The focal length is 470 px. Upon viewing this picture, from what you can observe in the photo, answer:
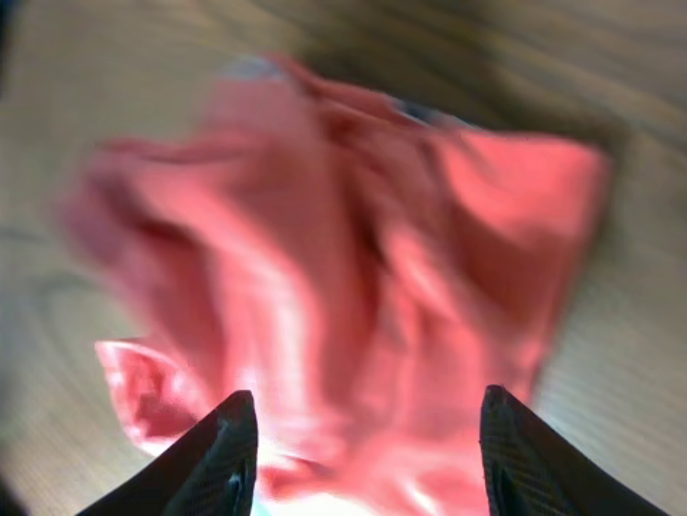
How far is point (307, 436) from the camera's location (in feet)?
0.46

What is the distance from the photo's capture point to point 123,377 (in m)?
0.23

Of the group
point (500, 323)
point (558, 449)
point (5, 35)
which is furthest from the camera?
point (5, 35)

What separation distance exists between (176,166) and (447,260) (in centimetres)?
8.8

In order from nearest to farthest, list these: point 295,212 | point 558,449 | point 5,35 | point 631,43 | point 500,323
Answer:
point 558,449 → point 295,212 → point 500,323 → point 631,43 → point 5,35

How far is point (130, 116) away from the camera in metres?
0.32

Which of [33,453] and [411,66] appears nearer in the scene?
[411,66]

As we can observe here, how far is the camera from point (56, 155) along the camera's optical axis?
352mm

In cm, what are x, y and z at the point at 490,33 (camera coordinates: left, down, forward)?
(-6.9, -10.5, 21.4)

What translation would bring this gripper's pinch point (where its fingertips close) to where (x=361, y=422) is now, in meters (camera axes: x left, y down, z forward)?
(-0.002, 0.017, 0.052)

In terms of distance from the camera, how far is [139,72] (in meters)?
0.32

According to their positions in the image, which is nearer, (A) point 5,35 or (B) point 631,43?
(B) point 631,43

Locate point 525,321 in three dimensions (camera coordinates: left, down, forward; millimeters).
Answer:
(-68, 24, 171)

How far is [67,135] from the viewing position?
34.7cm

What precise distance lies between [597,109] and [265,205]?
0.15m

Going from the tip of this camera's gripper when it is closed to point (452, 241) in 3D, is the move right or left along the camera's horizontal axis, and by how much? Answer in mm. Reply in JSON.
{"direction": "right", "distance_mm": 34}

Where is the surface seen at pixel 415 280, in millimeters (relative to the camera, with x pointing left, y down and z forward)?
(-23, 7, 149)

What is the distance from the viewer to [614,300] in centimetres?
18.8

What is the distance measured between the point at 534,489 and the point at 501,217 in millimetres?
114

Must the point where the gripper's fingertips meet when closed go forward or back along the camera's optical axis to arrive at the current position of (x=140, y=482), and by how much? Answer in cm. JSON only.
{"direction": "back", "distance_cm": 3.4}

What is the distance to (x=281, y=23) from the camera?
0.874 feet

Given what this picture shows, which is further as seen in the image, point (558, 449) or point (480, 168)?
point (480, 168)

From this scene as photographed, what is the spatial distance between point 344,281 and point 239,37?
0.678ft

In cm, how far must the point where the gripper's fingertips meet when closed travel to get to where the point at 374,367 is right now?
5.3

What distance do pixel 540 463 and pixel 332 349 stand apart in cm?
7.9

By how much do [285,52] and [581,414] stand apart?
0.783ft

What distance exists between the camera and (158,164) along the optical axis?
0.416ft
